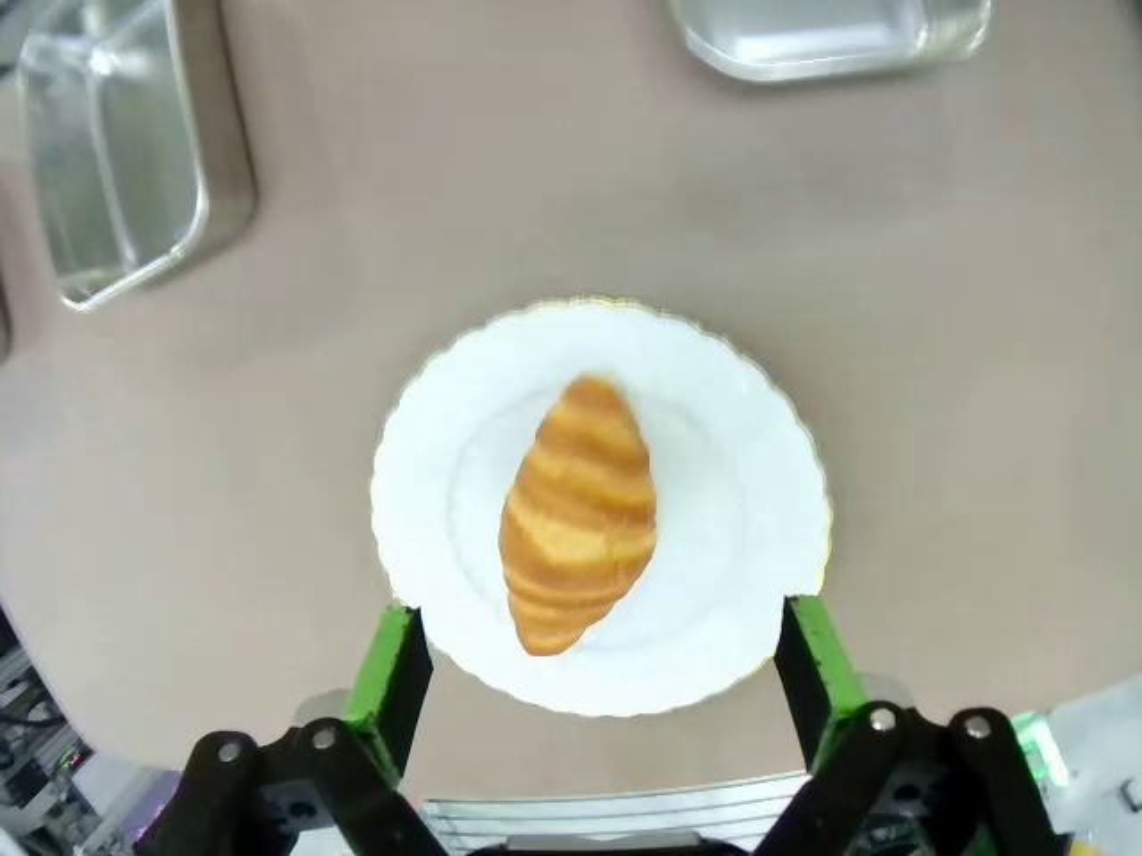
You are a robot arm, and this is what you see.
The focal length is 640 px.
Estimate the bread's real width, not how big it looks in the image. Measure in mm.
65 mm
